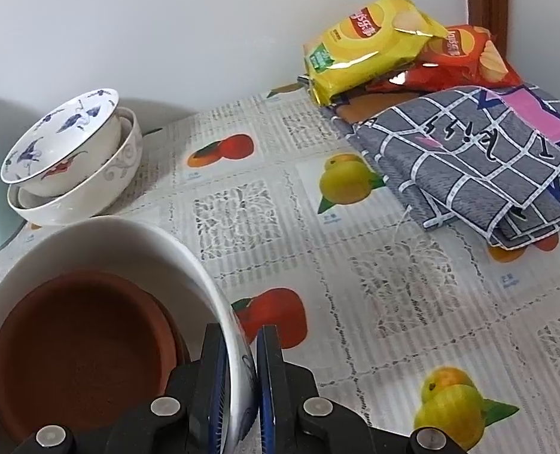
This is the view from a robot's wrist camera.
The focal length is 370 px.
Point (x=425, y=73) is at a depth of 40.0 centimeters.
Point (x=346, y=333) is at a depth of 26.0 centimeters.
Point (x=235, y=158) is at a depth of 42.0 centimeters.
Point (x=231, y=63) is at a depth of 49.1 centimeters.
Point (x=535, y=365) is at a depth of 20.9 centimeters.
Point (x=91, y=39) is at a depth of 40.4 centimeters.
Seen from the camera, point (x=411, y=27) lies at a depth of 35.6 centimeters.
From point (x=231, y=63) to point (x=235, y=158) it is 17.4 centimeters.
